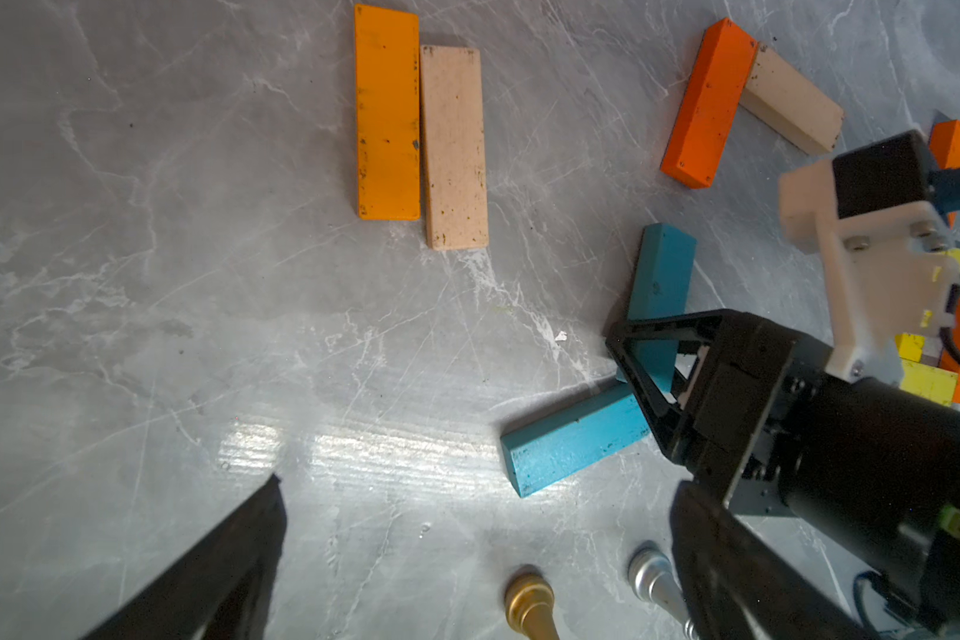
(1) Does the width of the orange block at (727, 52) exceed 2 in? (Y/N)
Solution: N
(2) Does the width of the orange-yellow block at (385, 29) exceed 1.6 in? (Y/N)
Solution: N
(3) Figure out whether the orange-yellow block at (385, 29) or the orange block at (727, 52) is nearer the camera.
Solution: In the comparison between the orange block at (727, 52) and the orange-yellow block at (385, 29), the closer to the camera is the orange-yellow block.
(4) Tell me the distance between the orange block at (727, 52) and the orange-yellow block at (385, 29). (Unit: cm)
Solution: The distance from the orange block at (727, 52) to the orange-yellow block at (385, 29) is 19.9 cm.
